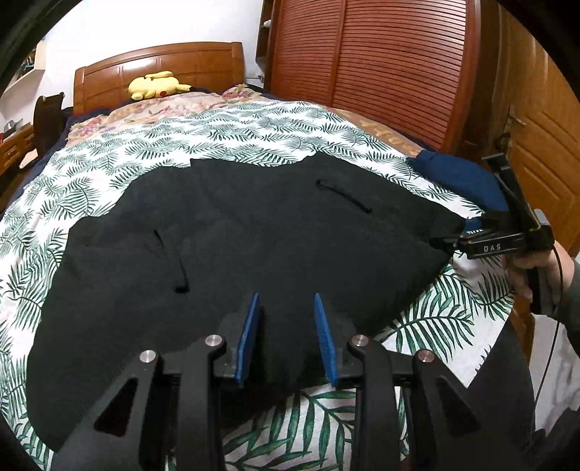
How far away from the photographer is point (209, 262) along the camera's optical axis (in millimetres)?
168

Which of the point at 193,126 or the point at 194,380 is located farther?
the point at 193,126

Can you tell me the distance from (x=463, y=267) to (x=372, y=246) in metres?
0.16

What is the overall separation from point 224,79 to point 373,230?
1.90 meters

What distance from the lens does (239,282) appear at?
6.05 inches

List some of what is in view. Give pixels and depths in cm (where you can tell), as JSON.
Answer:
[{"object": "leaf-print bedspread", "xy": [253, 130], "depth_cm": 59.3}, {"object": "wooden headboard", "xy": [152, 61]}, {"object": "large black garment", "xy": [253, 246], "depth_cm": 18.7}, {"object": "yellow plush toy", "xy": [157, 84], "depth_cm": 104.8}]

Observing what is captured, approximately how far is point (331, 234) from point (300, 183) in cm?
11.0

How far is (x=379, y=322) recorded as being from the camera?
0.15m

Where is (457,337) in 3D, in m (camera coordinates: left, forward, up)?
(-0.165, 0.155, -0.093)

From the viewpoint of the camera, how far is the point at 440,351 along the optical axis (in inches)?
5.66

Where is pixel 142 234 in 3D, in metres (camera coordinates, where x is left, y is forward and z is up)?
(0.150, 0.195, 0.007)

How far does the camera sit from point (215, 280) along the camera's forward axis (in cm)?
15.3

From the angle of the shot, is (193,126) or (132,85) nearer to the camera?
(193,126)

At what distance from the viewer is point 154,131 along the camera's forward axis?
1.946 ft

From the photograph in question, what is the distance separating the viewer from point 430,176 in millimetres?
431

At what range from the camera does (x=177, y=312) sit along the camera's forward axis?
0.12 metres

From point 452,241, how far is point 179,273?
0.28 meters

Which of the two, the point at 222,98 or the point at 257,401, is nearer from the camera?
the point at 257,401
